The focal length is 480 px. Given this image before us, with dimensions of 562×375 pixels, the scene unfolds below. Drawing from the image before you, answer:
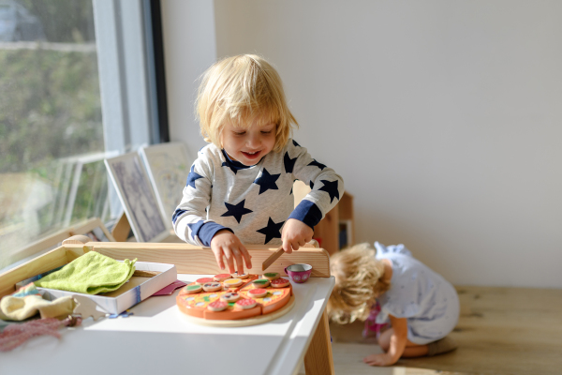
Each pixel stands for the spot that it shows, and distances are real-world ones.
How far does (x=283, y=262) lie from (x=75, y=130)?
3.29ft

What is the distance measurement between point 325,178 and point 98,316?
1.71 ft

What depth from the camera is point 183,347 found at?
0.66 meters

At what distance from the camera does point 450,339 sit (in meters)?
1.79

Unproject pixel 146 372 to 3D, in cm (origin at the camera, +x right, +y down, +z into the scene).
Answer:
(-17, 23, 60)

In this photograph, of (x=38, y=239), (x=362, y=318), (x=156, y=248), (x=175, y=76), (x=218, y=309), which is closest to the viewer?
(x=218, y=309)

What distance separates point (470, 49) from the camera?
222cm

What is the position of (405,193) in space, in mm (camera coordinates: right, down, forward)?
(621, 30, 2404)

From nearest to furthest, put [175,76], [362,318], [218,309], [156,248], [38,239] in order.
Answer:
[218,309] < [156,248] < [38,239] < [362,318] < [175,76]

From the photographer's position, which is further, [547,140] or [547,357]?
[547,140]

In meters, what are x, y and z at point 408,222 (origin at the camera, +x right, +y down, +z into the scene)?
(0.64, 0.18, 2.42)

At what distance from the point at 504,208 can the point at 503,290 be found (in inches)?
15.6

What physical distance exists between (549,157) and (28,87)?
215 centimetres

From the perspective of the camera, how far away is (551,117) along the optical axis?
2.20 meters

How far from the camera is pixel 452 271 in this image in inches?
95.0

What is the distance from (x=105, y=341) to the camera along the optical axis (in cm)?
69

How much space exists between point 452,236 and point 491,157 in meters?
0.42

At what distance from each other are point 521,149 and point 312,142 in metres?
0.99

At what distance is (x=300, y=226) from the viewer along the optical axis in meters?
0.90

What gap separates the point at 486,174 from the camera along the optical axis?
2.29 meters

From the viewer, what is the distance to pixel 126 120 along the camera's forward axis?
1.89m

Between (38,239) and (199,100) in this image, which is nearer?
(199,100)

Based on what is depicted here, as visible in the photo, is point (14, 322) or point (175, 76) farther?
point (175, 76)
